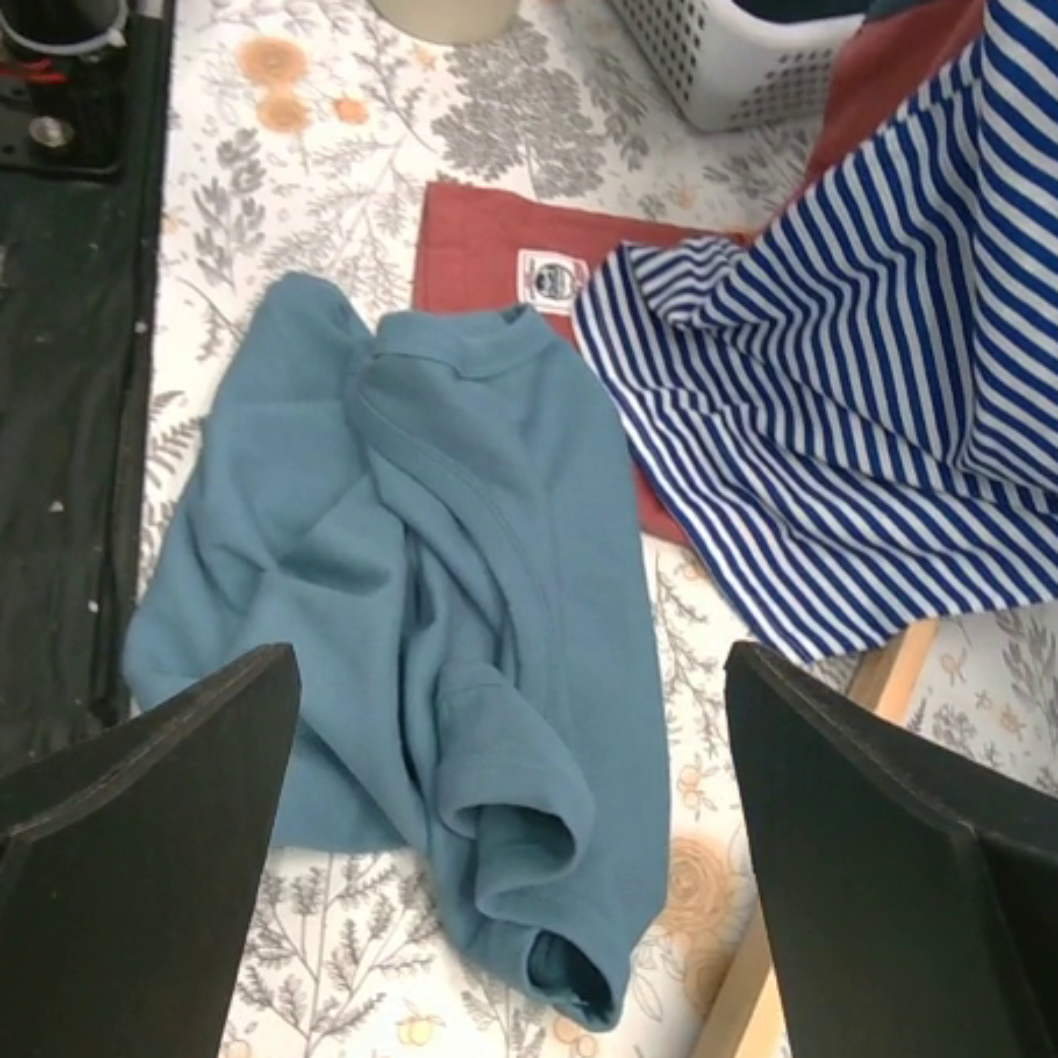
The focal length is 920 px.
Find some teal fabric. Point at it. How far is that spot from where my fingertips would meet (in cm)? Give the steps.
Where the fingertips would meet: at (508, 667), depth ≈ 14.9 cm
Teal fabric: at (405, 510), depth ≈ 40.4 cm
Forward = object depth − fingertip depth = 40.4 − 14.9 = 25.5 cm
Right of the fingertips ≈ -4.8 cm
Down from the fingertips ≈ -3.6 cm
Straight-line distance = √(forward² + right² + down²) = √(25.5² + (-4.8)² + (-3.6)²) = 26.2 cm
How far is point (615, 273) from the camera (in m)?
0.492
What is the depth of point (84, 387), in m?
0.435
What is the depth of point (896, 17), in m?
0.438
